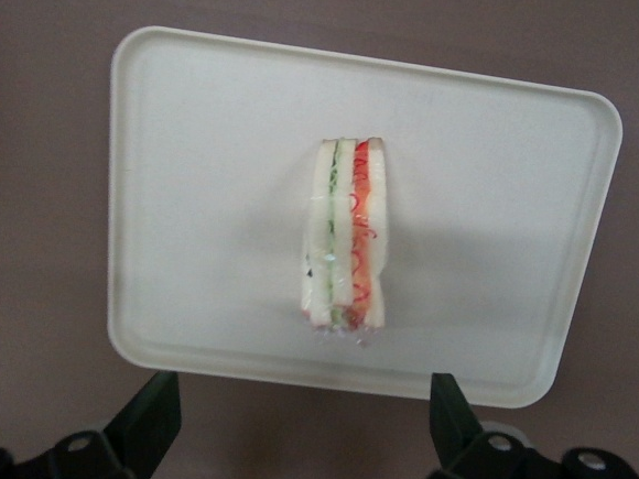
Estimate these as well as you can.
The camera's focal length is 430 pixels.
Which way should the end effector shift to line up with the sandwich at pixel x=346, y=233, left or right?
I'm going with right.

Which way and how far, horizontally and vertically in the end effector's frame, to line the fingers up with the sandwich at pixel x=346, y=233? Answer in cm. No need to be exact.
The gripper should go 2 centimetres to the right and 4 centimetres up.

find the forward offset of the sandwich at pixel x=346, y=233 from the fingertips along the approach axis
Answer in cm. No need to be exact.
12 centimetres.

